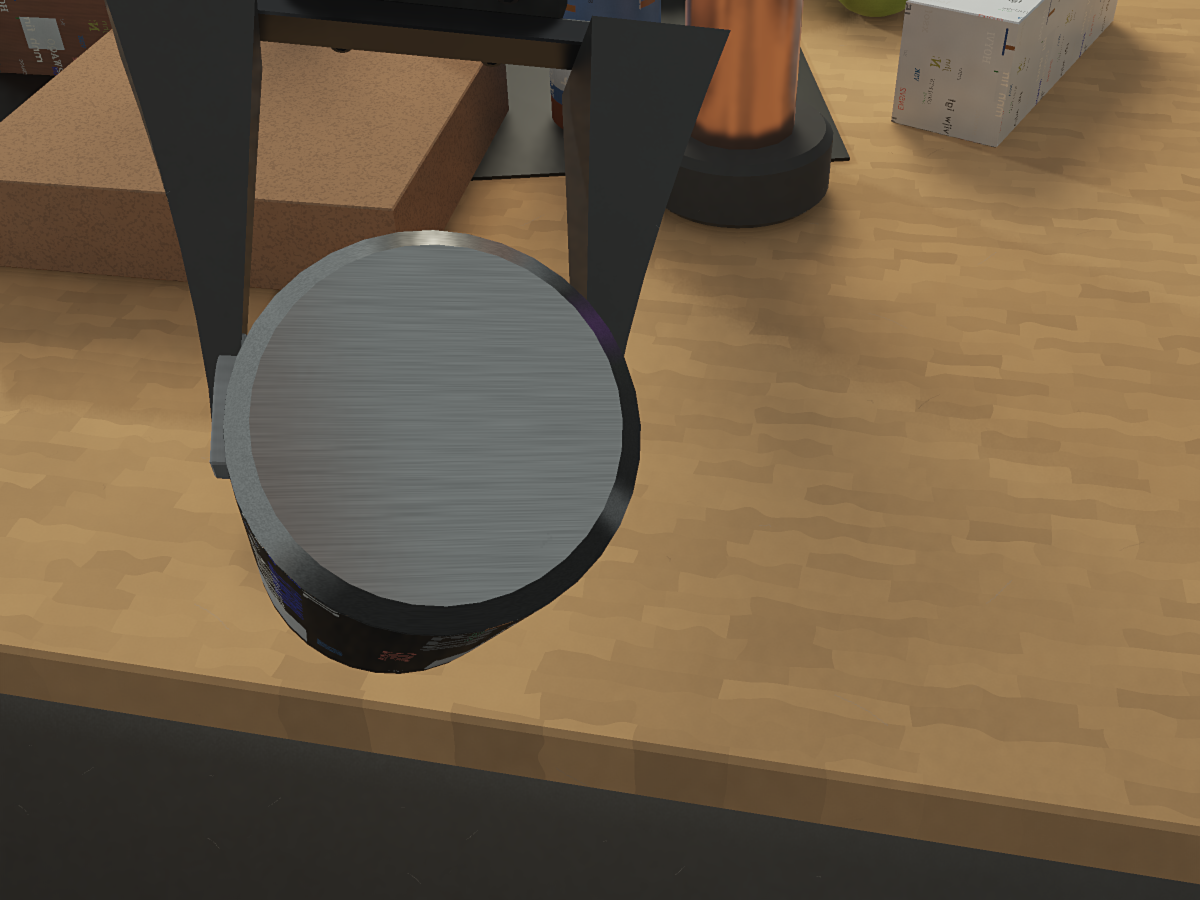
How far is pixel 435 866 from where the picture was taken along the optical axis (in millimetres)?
1271

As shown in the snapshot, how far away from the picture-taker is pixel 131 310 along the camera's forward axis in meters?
0.62

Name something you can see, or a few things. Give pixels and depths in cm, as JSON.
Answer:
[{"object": "box", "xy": [987, 61], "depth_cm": 69.6}]

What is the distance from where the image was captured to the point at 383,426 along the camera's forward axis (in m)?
0.20

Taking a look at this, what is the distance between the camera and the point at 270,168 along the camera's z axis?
2.020 ft

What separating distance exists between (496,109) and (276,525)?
1.907 ft

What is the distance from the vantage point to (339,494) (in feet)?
0.65

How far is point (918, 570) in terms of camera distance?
1.551 feet

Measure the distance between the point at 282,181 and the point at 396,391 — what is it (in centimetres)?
43.4

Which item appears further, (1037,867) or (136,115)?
(1037,867)

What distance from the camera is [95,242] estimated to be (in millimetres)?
626

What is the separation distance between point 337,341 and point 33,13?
0.71m

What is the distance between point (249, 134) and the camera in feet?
0.84

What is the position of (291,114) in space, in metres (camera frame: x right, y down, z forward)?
(-0.156, -0.169, 0.660)

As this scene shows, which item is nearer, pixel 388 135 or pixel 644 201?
pixel 644 201

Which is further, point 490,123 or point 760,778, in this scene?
point 490,123

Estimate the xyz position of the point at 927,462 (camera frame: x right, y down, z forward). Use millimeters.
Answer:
(130, 5, 518)

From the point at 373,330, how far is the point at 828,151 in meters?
0.49
